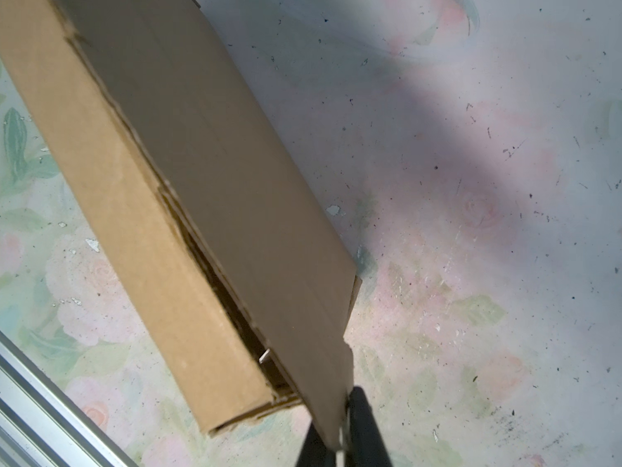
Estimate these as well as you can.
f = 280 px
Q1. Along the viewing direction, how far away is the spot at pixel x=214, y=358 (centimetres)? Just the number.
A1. 9.4

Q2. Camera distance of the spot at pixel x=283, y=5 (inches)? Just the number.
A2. 11.1

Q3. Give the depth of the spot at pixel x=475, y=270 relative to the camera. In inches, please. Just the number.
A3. 10.1

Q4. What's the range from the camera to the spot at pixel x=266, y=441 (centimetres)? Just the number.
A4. 27.4

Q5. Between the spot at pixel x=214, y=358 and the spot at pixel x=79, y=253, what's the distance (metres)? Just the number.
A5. 0.282

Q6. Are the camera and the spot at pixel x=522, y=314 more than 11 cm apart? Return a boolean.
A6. True

